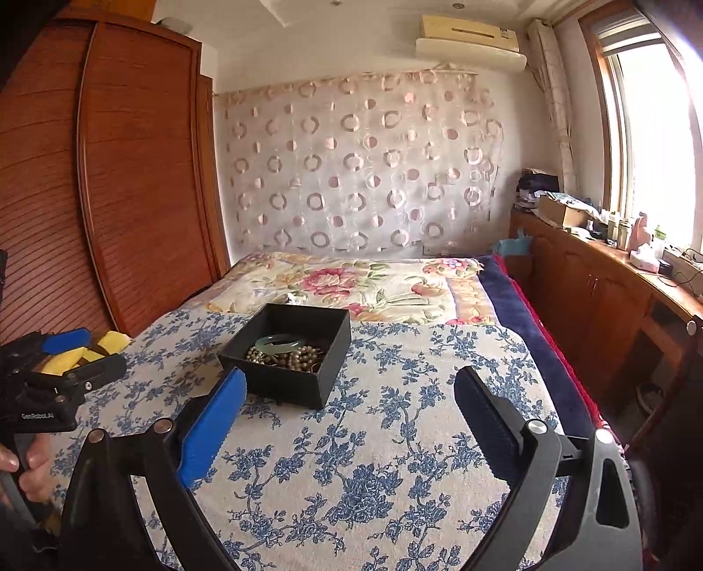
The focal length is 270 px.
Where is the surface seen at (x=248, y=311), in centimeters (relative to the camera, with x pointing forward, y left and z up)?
(104.2, 41.1, -6.2)

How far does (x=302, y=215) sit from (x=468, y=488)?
2.20 metres

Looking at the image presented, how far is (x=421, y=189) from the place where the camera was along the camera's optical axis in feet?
6.34

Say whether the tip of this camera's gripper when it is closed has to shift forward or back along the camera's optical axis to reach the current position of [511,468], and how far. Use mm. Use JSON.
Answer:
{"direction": "back", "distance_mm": 74}

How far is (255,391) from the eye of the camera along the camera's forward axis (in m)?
0.29

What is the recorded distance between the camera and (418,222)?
205.1 centimetres

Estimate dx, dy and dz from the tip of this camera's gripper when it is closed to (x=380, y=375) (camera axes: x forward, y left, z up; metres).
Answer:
(0.195, -0.037, -0.061)

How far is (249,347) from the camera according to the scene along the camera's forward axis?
0.34 metres

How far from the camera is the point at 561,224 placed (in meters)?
1.21

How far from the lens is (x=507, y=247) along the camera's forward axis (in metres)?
1.57

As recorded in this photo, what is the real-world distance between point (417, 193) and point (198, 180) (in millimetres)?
1548

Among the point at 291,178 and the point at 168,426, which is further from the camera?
the point at 291,178

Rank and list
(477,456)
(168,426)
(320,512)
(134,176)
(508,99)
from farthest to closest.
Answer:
(508,99) > (134,176) > (477,456) > (320,512) > (168,426)

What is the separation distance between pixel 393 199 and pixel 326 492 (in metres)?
2.07

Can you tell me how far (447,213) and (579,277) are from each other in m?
1.16

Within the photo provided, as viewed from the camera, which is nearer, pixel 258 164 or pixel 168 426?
pixel 168 426

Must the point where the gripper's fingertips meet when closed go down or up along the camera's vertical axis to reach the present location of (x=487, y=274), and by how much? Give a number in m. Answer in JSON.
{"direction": "up", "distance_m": 0.143}

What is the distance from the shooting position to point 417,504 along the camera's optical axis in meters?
0.17

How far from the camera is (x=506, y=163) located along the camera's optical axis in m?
1.70

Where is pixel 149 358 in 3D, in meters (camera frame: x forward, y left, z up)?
(0.357, 0.340, -0.106)

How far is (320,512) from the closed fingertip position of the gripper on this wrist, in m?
0.15

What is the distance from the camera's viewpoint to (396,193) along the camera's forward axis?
6.494 feet

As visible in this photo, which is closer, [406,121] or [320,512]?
[320,512]

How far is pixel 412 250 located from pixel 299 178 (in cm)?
109.4

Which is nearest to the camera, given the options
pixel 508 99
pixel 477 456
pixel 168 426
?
pixel 168 426

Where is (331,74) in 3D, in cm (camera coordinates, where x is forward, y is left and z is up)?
(159.4, 14.3, 174.5)

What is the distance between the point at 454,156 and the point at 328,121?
1.00 metres
